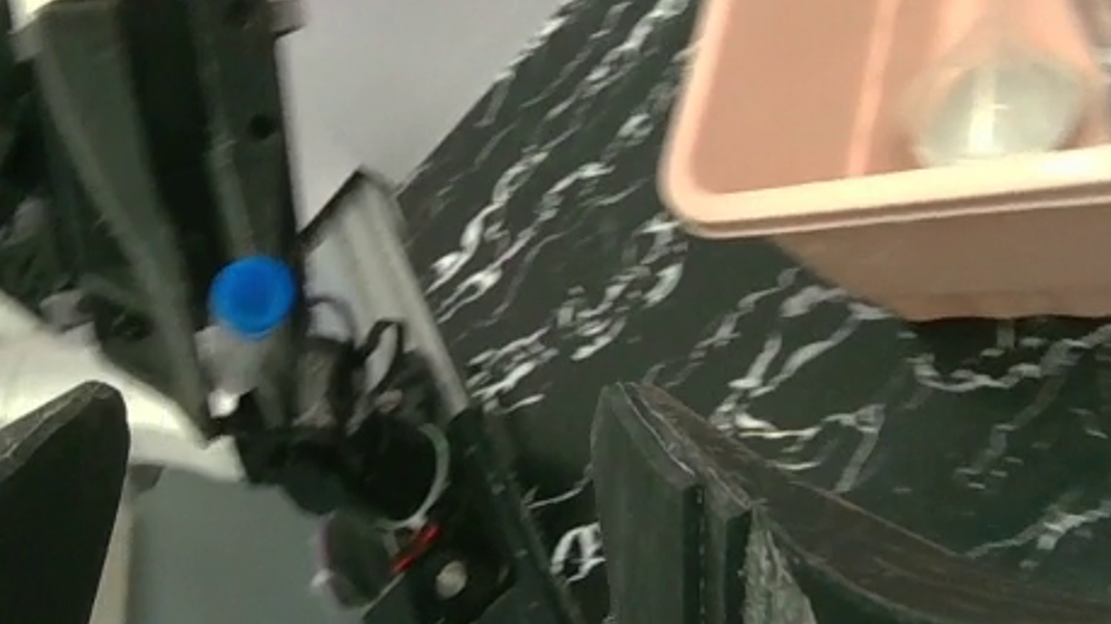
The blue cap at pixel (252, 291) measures 1.5 centimetres across.
